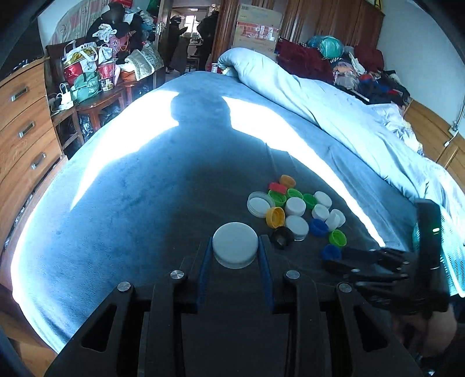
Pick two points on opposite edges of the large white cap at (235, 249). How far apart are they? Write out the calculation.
Actual span ≈ 3.3 cm
Edges: (235, 221), (235, 269)
Span in the image = 269 - 221 = 48 px
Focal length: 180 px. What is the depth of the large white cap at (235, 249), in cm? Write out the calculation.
Depth = focal length × actual span / span in the image = 180 × 3.3 / 48 = 12.4 cm
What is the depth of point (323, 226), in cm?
24.4
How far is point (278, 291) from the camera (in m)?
0.071
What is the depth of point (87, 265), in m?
0.141
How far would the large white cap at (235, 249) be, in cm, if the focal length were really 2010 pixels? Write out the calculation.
Depth = focal length × actual span / span in the image = 2010 × 3.3 / 48 = 138.2 cm
